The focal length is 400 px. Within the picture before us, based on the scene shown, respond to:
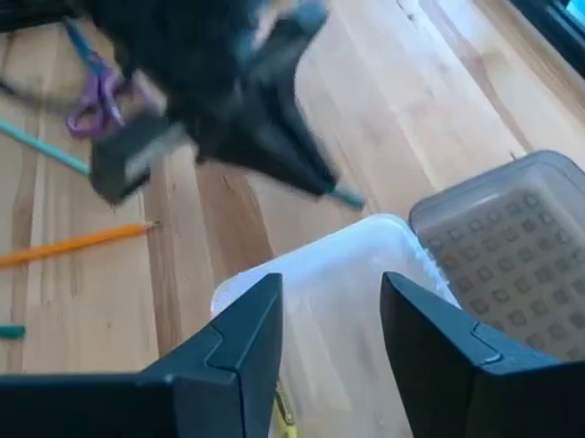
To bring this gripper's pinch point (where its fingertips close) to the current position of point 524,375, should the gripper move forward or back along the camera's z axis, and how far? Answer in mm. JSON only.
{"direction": "back", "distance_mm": 62}

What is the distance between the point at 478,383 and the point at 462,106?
34.2 centimetres

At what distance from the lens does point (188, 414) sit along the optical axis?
1.57 inches

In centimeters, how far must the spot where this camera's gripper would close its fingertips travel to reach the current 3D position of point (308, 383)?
15.4

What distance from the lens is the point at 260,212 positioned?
0.304 metres

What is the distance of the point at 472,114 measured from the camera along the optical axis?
345 mm

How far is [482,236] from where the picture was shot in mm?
283

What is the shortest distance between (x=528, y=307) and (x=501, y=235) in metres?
0.053

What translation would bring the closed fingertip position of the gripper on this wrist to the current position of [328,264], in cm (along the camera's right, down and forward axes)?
(1.4, 1.3, 16.8)

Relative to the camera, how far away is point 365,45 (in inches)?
15.59

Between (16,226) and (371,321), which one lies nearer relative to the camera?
(371,321)

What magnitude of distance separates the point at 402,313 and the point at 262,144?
6.30 inches

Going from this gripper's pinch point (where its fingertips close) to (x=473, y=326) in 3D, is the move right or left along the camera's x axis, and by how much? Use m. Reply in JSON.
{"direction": "right", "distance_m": 0.022}

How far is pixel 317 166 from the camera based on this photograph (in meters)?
0.247

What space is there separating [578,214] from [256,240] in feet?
0.762

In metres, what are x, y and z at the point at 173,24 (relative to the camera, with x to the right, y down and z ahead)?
(-0.062, -0.101, 0.205)

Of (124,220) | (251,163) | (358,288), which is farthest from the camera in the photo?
(124,220)

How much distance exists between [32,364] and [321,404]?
188 mm

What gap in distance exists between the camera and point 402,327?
8.5 centimetres

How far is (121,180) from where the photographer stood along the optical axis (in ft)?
0.584

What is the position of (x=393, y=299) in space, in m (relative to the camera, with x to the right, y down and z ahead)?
(0.023, 0.019, 0.090)

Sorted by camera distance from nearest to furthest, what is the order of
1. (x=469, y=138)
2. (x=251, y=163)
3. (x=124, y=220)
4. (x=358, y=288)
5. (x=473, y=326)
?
(x=473, y=326) < (x=251, y=163) < (x=358, y=288) < (x=124, y=220) < (x=469, y=138)

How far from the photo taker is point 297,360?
9.73 inches

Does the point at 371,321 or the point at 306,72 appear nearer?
the point at 371,321

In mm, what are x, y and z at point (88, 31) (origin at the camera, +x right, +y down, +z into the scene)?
(-221, -204, 425)

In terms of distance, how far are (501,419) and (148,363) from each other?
9.57 inches

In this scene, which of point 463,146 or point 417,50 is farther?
point 417,50
